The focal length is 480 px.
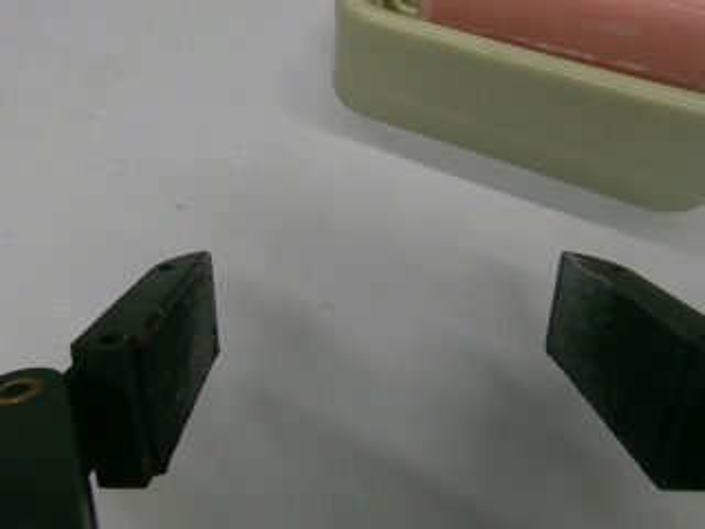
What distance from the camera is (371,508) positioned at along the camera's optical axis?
0.10 meters

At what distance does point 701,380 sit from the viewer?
0.07m

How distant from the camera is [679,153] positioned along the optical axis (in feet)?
0.39

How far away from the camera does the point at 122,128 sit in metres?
0.16

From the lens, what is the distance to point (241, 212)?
13.9cm

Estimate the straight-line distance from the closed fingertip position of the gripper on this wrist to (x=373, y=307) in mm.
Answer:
12

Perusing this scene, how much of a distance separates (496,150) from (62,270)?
12.9 cm

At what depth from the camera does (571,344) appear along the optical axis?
0.307ft

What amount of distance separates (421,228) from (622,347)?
6.6 centimetres

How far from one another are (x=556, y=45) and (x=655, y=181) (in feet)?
0.15

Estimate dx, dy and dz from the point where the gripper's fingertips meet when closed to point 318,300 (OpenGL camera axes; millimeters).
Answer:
(-15, -3, -12)

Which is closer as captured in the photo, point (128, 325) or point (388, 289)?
point (128, 325)

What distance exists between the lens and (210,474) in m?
0.10

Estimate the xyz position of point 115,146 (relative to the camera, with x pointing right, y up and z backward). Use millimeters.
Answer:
(-76, 38, -152)

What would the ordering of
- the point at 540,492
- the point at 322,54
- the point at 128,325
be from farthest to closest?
the point at 322,54 > the point at 540,492 > the point at 128,325

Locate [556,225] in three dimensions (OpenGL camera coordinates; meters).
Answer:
(0.057, 0.011, -0.134)

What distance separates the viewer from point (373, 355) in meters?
0.12

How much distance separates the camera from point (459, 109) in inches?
5.41

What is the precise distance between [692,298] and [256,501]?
0.386 ft

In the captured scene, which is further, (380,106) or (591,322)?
(380,106)

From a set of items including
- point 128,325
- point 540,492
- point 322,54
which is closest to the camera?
point 128,325

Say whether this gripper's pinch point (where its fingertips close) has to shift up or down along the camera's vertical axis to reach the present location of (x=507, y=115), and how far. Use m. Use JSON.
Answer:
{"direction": "up", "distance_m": 0.047}

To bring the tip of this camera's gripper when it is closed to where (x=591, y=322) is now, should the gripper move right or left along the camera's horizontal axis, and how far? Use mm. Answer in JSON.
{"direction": "right", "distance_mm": 36}

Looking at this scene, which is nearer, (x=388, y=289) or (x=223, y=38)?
(x=388, y=289)

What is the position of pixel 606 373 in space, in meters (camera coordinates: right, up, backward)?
(0.043, -0.019, -0.082)

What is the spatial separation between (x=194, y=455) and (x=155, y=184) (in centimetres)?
8.1

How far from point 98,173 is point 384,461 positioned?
4.72 inches
